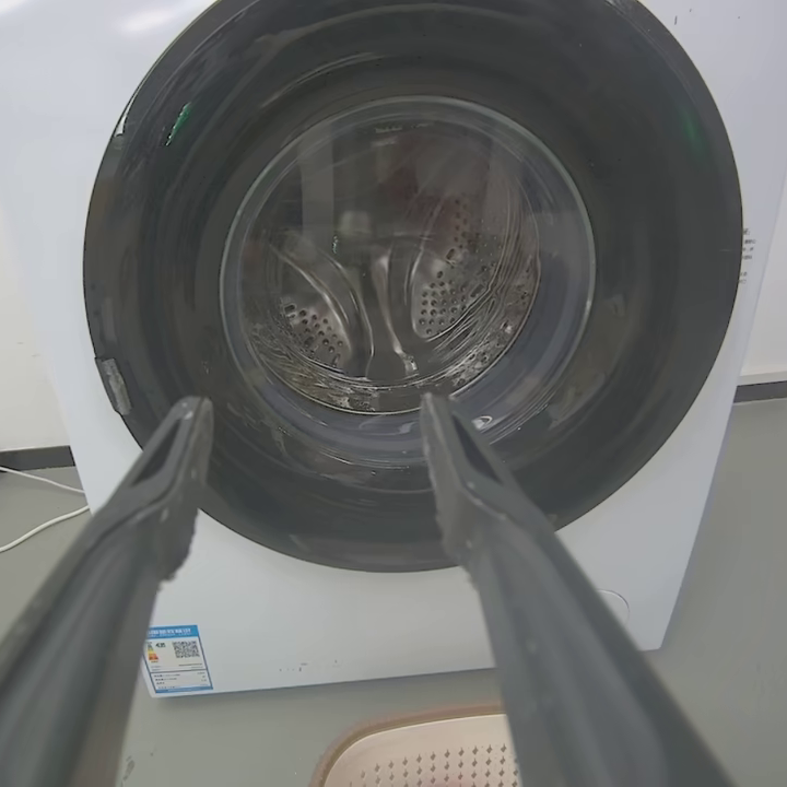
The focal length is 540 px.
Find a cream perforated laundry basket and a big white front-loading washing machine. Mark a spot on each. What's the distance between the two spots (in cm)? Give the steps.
Cream perforated laundry basket: at (431, 750), depth: about 47.0 cm
Big white front-loading washing machine: at (362, 203), depth: about 43.6 cm
Offset in the image plane: about 47.6 cm
Depth offset = 47.0 - 43.6 = 3.4 cm
Straight-line distance = sqrt(offset in the image plane^2 + depth offset^2) = sqrt(47.6^2 + 3.4^2) = 47.7 cm
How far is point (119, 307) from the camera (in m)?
0.40
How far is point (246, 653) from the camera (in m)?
0.59
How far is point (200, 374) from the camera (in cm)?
43.9
